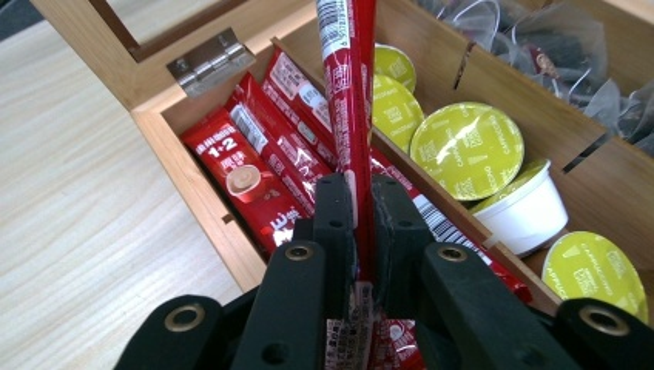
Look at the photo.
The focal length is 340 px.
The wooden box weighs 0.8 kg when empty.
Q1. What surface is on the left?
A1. It is a pale surface with a light wood grain.

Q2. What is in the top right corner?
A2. Clear plastic packets with dark contents

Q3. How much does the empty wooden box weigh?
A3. The empty wooden box weighs 0.8 kg.

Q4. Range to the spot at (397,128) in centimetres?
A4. 18.2 cm

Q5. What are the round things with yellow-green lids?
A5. Small sealed cups or capsules

